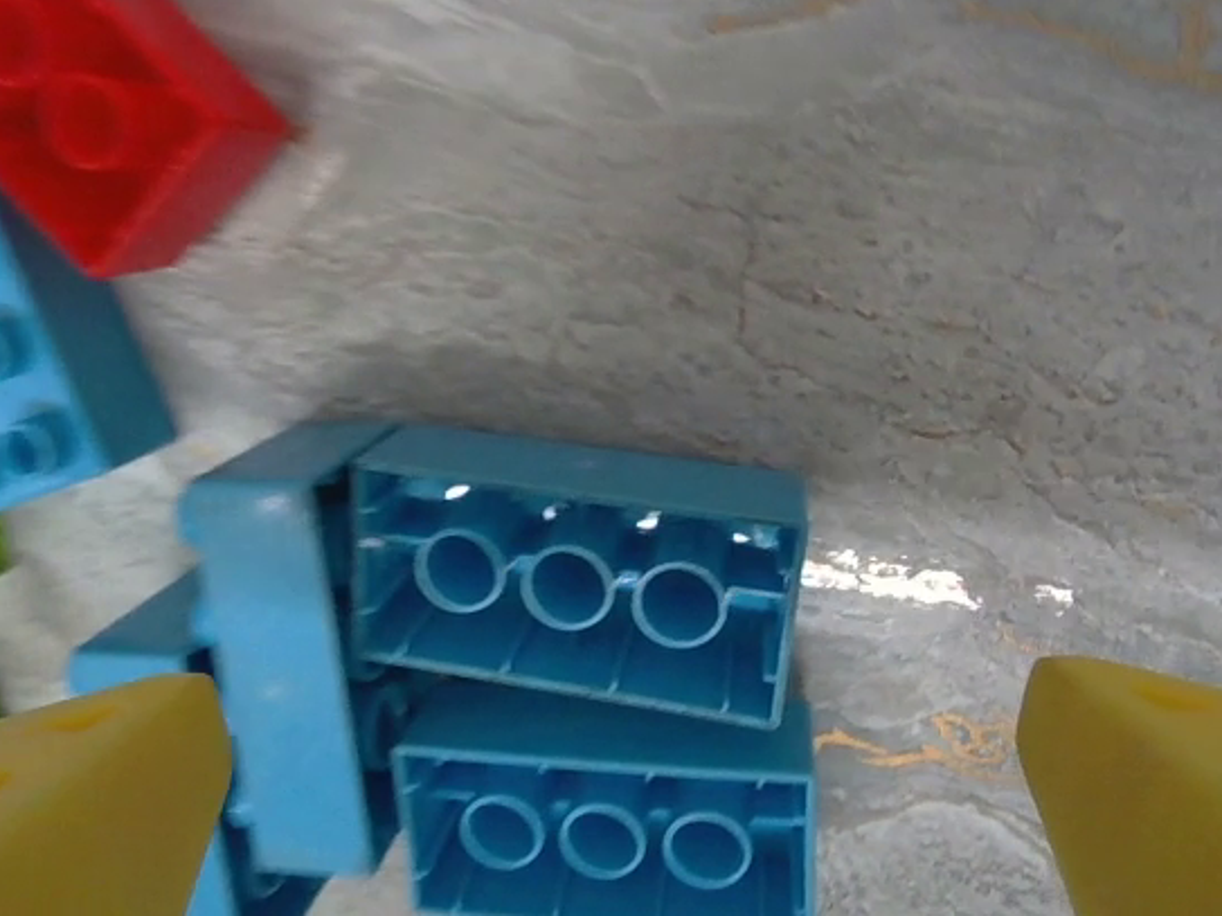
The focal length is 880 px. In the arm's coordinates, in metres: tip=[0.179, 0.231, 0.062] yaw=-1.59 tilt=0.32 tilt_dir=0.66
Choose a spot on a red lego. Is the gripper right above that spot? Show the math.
Red lego: pixel (86, 95)
Spot straight below the gripper: (666, 586)
Error right in the picture ≈ -0.080 m
Error up in the picture ≈ 0.069 m
Picture right, in the arm's axes = (cos(yaw), sin(yaw)) = (cos(-1.59), sin(-1.59)) = (-0.019, -1.000)
Picture up, in the arm's axes = (-sin(yaw), cos(yaw)) = (1.000, -0.019)
Move = error right * picture right + error up * picture up = -0.080 * (-0.019, -1.000) + 0.069 * (1.000, -0.019) = (0.071, 0.079) m
Target = tip + move = (0.179, 0.231) + (0.071, 0.079) = (0.250, 0.310) m
Length of the move = sqrt(0.071^2 + 0.079^2) = 0.106 m
Lined up (within 0.02 m)? 0.106 >= 0.02, so no
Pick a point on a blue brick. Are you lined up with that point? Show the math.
Blue brick: pixel (543, 809)
Spot straight below the gripper: (666, 586)
Error right in the picture ≈ -0.019 m
Error up in the picture ≈ -0.038 m
Picture right, in the arm's axes = (cos(yaw), sin(yaw)) = (cos(-1.59), sin(-1.59)) = (-0.019, -1.000)
Picture up, in the arm's axes = (-sin(yaw), cos(yaw)) = (1.000, -0.019)
Move = error right * picture right + error up * picture up = -0.019 * (-0.019, -1.000) + (-0.038) * (1.000, -0.019) = (-0.038, 0.020) m
Target = tip + move = (0.179, 0.231) + (-0.038, 0.020) = (0.141, 0.251) m
Length of the move = sqrt((-0.038)^2 + 0.020^2) = 0.043 m
Lined up (within 0.02 m)? 0.043 >= 0.02, so no
